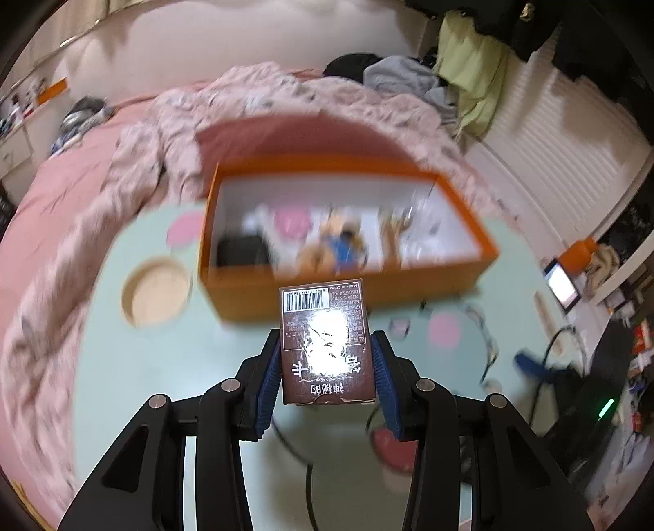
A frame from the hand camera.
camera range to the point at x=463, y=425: 60 millimeters
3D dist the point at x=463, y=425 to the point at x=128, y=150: 646 millimeters
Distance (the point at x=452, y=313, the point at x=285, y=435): 184 millimeters
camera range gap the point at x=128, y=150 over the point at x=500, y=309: 138 millimeters
